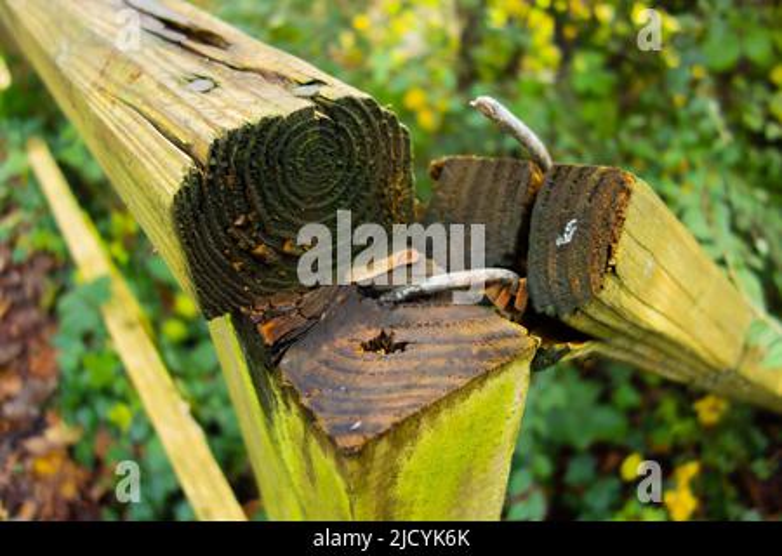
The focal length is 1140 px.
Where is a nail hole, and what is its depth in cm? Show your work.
Pixel: (384, 344)
Edges: (362, 344), (409, 343)
Apparent size = √((409 − 362)² + (344 − 343)²) = 47 px
Actual size ≈ 2.1 cm
Distance from the camera = focal length × actual size ÷ apparent size = 1140 × 2.1 ÷ 47 = 50.9 cm
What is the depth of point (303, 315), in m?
0.524
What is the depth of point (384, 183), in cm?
53.9
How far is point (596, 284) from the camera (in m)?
0.565
